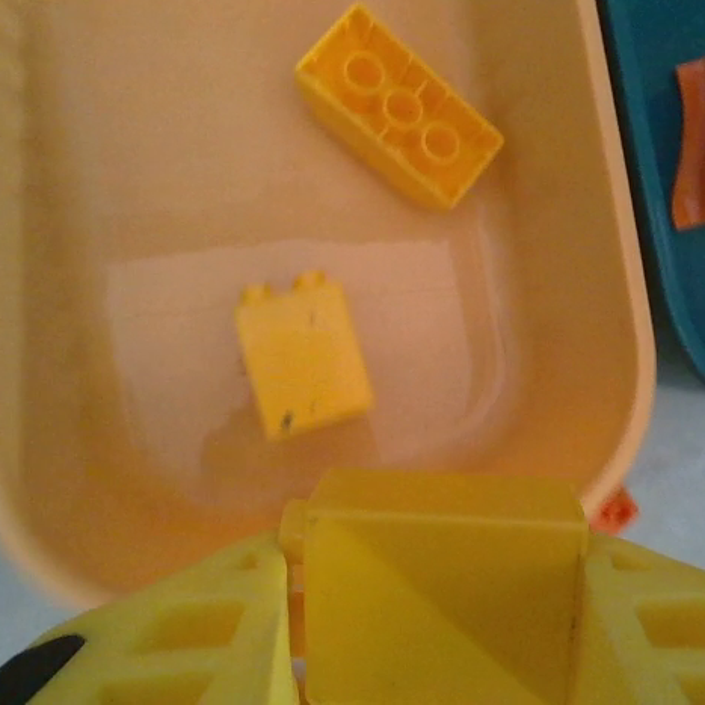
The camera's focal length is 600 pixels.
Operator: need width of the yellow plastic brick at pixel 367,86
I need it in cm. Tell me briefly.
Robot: Something like 3.5 centimeters.
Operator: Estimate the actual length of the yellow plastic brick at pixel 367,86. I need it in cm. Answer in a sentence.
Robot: It comes to about 6.2 centimeters.
